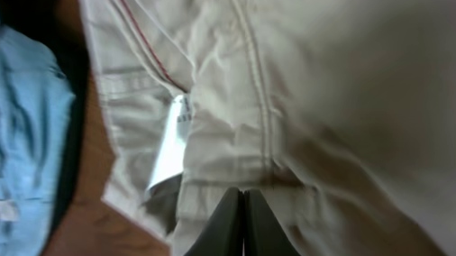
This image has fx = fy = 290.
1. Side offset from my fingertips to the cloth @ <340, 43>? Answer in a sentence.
The lateral move that lines the hand up with the cloth @ <340, 43> is 2.2 inches right.
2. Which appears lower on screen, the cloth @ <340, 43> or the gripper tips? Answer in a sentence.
In the photo, the gripper tips appear lower than the cloth @ <340, 43>.
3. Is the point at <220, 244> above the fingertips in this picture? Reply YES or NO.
NO.
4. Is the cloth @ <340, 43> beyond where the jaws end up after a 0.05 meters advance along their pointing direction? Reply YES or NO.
YES
